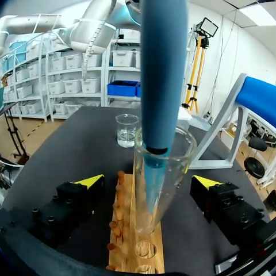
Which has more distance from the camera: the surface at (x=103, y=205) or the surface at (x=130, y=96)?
surface at (x=130, y=96)
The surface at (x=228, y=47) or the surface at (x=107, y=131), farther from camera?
surface at (x=228, y=47)
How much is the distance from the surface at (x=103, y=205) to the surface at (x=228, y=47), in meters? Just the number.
3.00
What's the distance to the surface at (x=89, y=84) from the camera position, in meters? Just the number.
1.64
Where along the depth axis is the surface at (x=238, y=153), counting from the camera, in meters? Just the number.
1.55
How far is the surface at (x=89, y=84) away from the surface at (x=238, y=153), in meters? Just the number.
2.71
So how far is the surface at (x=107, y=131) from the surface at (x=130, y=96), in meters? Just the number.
1.34
